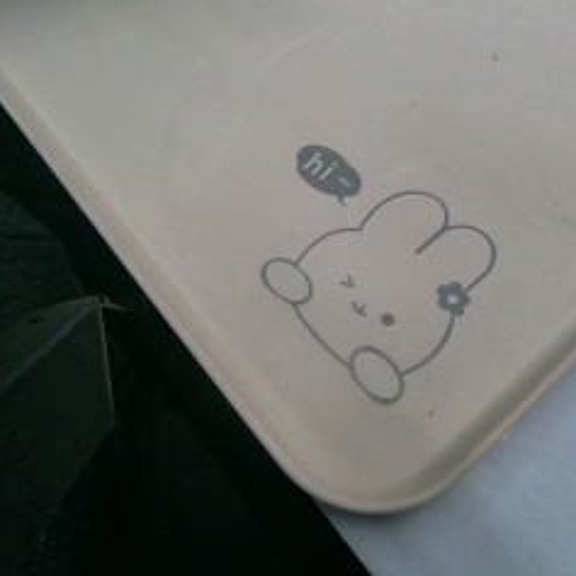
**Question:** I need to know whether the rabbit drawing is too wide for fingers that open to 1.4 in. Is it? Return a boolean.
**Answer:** true

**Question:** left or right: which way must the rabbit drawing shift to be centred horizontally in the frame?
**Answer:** left

